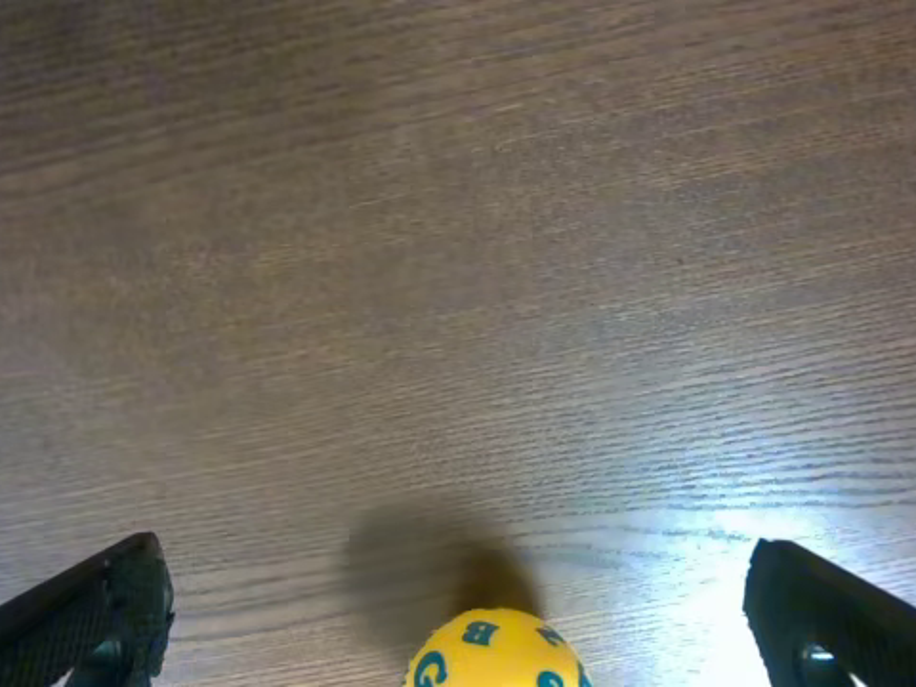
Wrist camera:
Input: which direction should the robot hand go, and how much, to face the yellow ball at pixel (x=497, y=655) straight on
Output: right 9 mm, then down 97 mm
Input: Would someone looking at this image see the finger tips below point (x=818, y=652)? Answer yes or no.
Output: no
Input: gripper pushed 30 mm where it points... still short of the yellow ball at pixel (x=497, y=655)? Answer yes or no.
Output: yes
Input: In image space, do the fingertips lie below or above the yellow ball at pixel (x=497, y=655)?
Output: above
